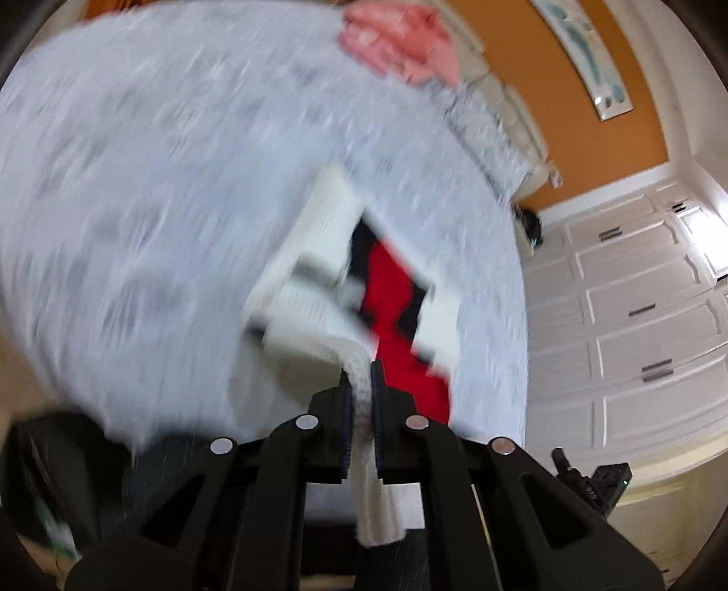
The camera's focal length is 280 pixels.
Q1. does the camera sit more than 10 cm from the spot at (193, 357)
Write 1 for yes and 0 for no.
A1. 1

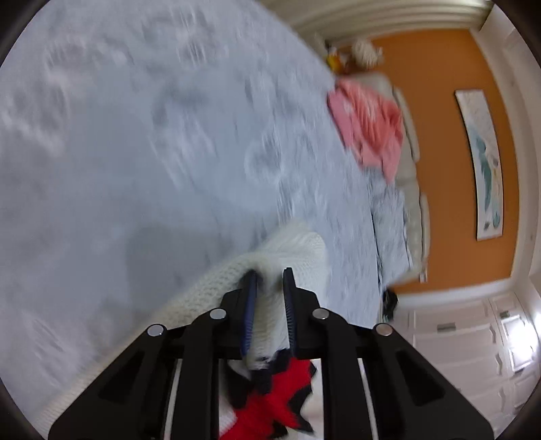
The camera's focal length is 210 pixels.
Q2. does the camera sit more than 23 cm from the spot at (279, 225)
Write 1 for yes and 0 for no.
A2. 1

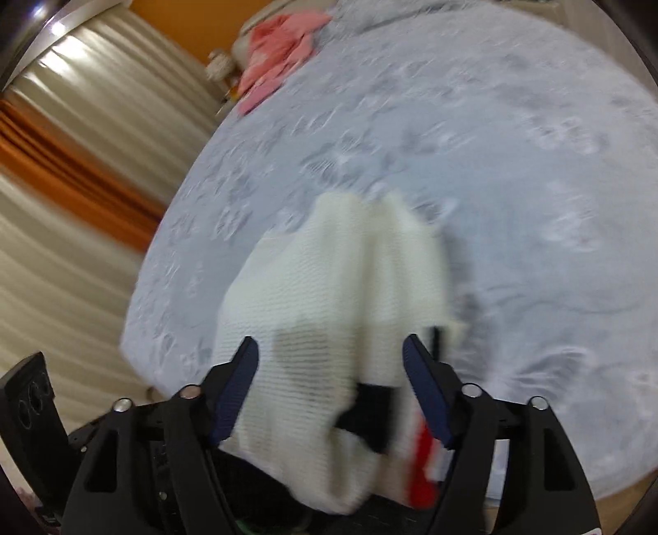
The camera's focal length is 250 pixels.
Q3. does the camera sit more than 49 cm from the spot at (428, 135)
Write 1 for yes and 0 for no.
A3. 0

